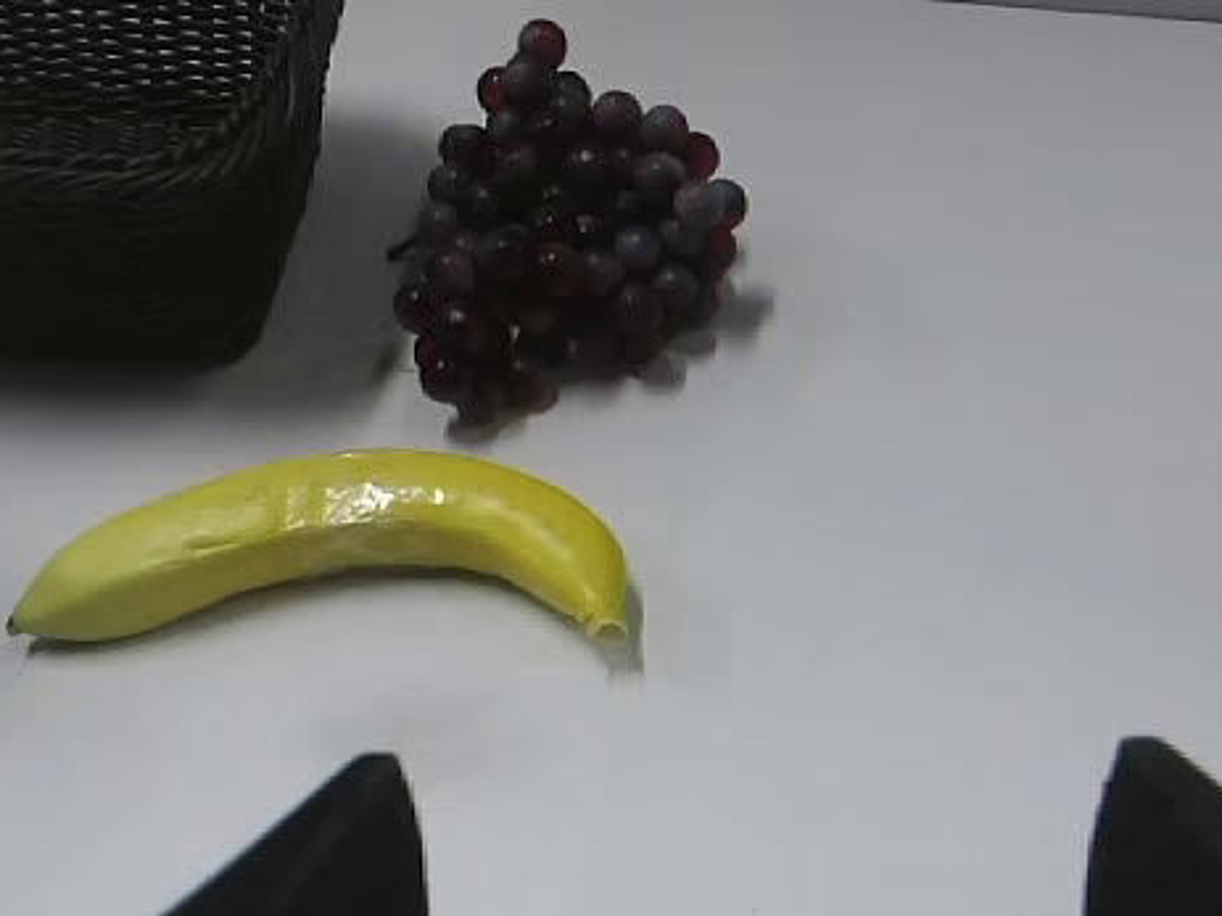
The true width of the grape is 0.114 meters.
